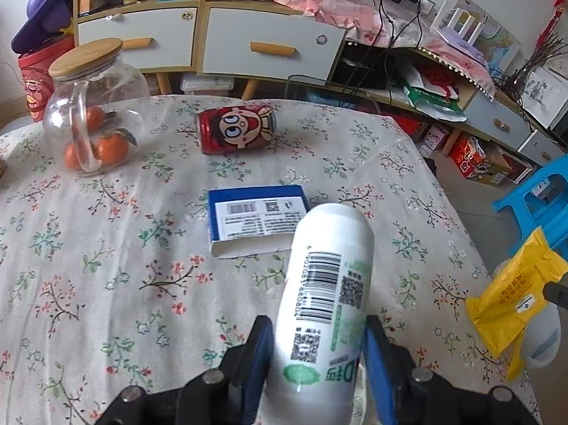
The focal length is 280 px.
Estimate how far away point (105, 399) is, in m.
0.135
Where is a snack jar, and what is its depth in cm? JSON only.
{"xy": [98, 107], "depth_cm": 17.2}
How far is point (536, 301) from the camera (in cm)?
21.0
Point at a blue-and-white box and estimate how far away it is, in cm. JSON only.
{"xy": [252, 219], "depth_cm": 22.6}
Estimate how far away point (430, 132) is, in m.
1.071
